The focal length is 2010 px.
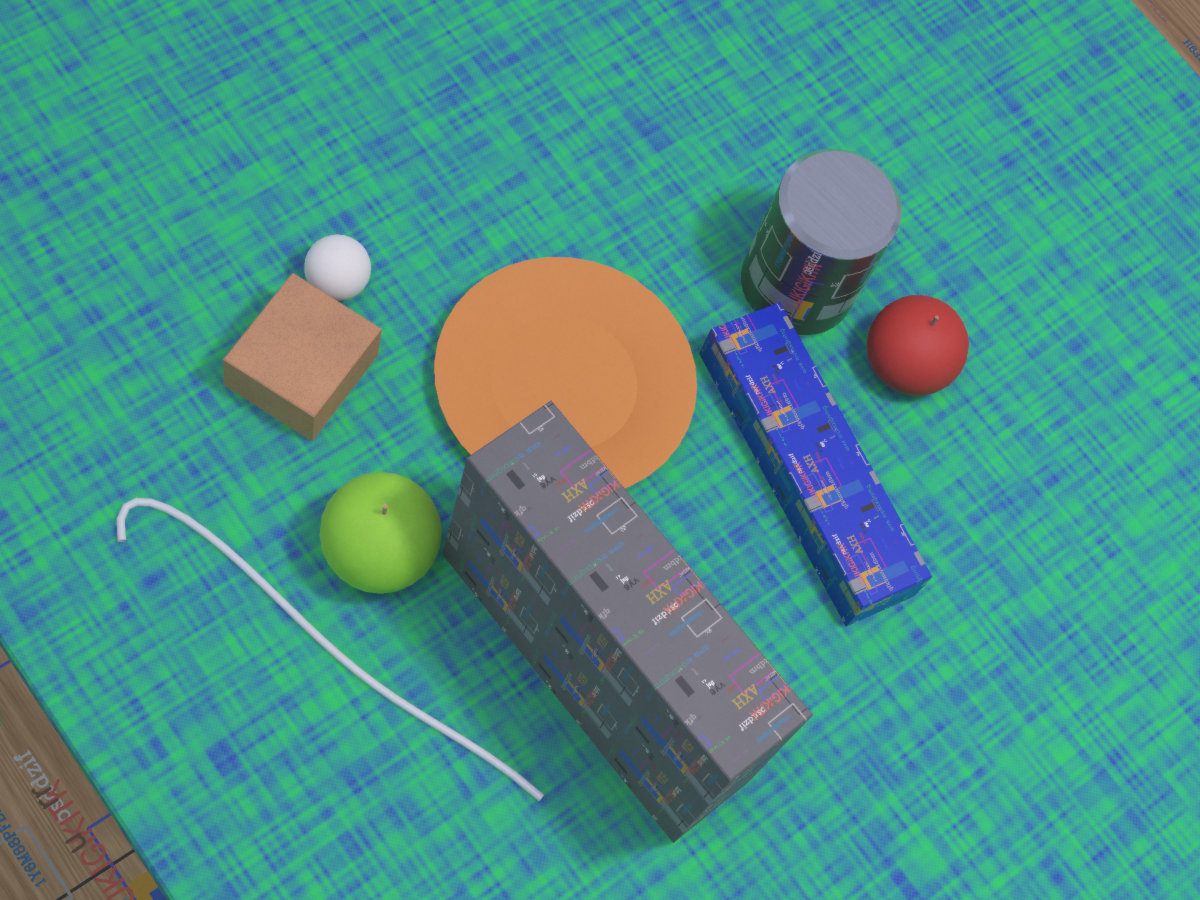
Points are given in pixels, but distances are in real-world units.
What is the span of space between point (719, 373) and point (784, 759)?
0.782 ft

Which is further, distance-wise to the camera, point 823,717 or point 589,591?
point 823,717

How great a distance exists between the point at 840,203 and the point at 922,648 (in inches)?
10.54

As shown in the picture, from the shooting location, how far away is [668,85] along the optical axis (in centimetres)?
131.8

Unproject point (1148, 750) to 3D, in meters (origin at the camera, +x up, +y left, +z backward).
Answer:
(-0.178, -0.325, -1.190)

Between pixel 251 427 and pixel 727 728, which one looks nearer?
pixel 727 728

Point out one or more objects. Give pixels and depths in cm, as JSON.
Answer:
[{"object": "can", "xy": [821, 238], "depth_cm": 116.2}]

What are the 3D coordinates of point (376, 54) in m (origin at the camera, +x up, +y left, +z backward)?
(0.255, 0.144, -1.292)

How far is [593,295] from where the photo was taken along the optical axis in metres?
1.24

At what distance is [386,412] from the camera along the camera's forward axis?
1197mm

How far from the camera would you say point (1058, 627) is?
1.21m

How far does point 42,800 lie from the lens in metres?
1.90

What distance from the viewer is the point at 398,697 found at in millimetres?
1126

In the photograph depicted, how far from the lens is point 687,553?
1.19 metres

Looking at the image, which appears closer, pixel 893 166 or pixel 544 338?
pixel 544 338

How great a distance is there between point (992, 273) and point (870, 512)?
0.22m

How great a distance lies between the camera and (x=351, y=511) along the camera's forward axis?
110.6 cm
